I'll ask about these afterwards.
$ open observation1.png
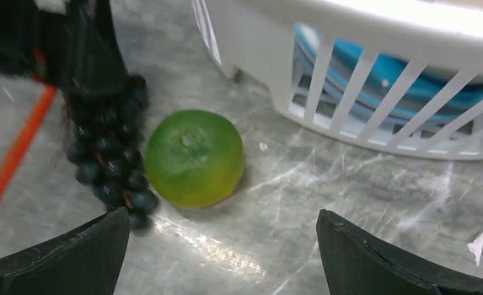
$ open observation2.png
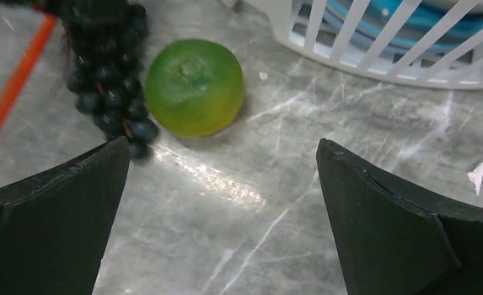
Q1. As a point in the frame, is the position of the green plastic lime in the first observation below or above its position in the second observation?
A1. below

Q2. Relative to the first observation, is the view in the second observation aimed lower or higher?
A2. lower

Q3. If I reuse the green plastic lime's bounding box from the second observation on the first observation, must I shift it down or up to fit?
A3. down

